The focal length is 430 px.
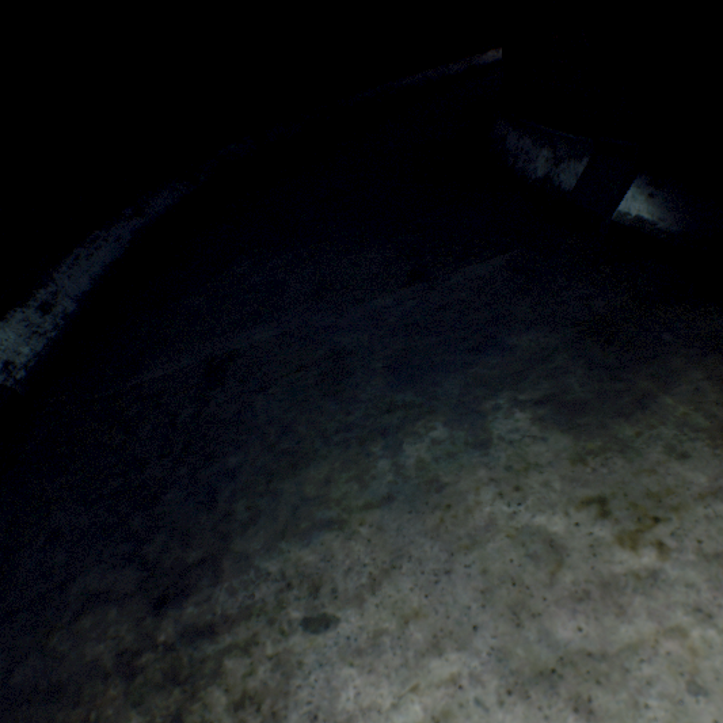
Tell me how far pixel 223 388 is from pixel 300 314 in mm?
285

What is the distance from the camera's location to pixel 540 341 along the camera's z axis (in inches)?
32.1

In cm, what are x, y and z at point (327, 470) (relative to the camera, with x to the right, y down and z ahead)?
(-5, 17, 71)

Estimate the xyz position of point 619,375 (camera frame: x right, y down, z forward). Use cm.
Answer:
(43, 2, 70)

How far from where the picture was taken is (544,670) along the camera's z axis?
0.44 m

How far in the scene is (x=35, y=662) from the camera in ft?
1.94

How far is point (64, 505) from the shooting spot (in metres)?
0.80

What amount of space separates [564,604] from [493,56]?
458 centimetres

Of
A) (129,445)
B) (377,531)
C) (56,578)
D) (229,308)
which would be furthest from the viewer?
(229,308)

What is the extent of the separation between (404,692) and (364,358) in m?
0.57

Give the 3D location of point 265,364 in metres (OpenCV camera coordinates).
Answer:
(-0.21, 0.00, 0.98)

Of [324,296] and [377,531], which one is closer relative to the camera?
[377,531]

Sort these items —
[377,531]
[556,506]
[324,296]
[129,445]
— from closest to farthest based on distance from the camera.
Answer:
[556,506], [377,531], [129,445], [324,296]

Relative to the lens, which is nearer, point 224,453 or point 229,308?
point 224,453

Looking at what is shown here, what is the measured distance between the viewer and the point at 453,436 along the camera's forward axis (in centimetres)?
69

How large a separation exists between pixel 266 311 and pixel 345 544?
73cm

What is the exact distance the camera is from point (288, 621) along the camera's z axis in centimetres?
54

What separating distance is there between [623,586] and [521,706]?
17 cm

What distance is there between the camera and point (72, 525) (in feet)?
2.48

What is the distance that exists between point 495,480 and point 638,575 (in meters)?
0.19

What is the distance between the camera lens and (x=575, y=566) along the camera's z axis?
51cm

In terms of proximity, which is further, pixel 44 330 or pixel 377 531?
pixel 44 330

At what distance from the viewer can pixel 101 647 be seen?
0.58 m
